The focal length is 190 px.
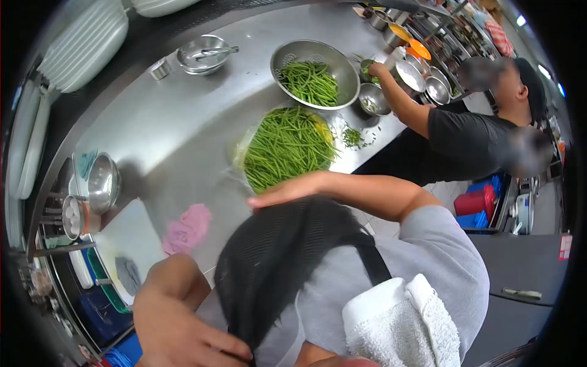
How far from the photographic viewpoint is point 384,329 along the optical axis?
0.10m

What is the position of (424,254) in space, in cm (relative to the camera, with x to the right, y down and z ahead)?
(14.9, 7.5, 16.0)

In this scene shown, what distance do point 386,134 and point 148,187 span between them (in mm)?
1011

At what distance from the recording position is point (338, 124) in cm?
65.9

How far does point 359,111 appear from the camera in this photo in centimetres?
71.4

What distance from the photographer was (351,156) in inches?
27.70

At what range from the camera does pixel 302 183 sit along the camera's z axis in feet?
1.00

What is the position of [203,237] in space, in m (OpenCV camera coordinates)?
(-0.295, 0.174, 0.581)

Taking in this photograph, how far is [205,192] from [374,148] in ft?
2.21

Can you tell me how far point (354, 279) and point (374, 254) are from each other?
42 mm

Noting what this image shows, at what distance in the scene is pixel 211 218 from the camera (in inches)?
23.52

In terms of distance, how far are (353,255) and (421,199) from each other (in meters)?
0.21

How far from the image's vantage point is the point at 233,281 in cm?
19.0

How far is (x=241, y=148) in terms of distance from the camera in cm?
54.2

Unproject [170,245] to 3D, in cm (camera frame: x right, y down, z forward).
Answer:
(-42.1, 20.8, 54.4)

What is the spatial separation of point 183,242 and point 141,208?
0.23 m

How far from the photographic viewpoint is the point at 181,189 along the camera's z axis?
1.897 feet
